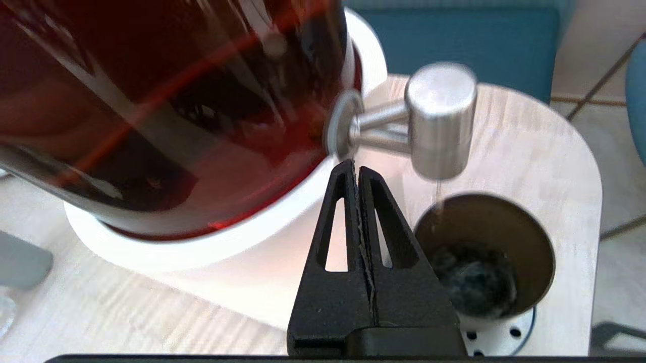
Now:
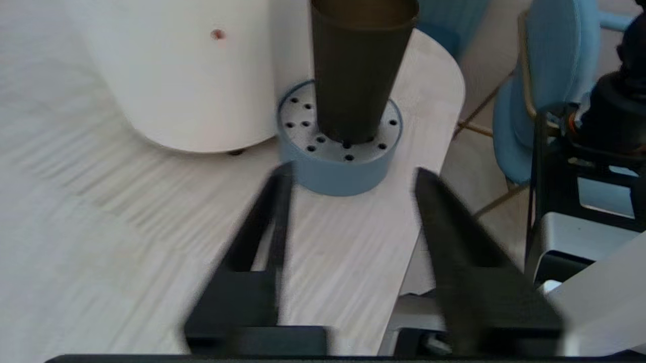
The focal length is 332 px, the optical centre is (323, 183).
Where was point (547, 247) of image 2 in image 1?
out of view
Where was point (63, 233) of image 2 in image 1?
out of view
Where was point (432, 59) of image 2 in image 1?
[545, 136]
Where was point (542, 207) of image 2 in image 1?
out of view
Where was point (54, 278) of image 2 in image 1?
out of view
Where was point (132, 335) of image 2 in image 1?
out of view
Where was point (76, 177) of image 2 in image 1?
out of view
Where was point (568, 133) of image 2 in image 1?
out of view
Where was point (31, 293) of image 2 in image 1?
out of view
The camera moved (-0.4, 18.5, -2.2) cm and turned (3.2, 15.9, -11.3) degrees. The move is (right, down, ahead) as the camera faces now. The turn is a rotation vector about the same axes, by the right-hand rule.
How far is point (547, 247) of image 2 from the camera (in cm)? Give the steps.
Match in image 1: out of view, so can't triangulate
Depth ≈ 35.8 cm
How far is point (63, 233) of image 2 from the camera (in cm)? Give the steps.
Match in image 1: out of view, so can't triangulate
Depth ≈ 27.7 cm
